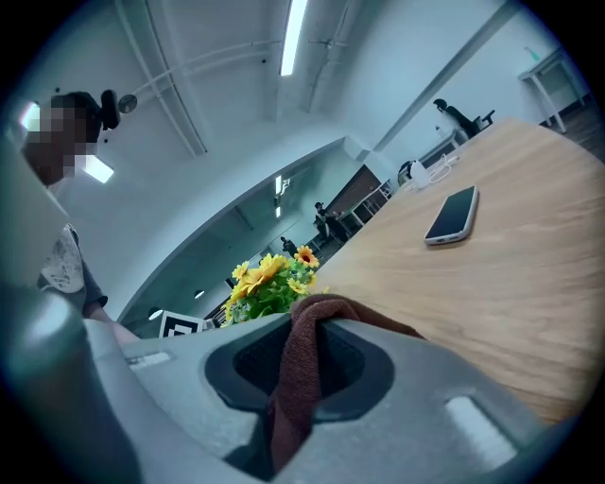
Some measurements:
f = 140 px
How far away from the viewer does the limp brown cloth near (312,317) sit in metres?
0.08
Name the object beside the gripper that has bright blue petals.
The flowers there have yellow-orange petals, not blue.
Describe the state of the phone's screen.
The phone's screen is dark.
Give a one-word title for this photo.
Workspace
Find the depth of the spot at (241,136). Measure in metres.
2.29
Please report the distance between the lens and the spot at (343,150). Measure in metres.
3.35
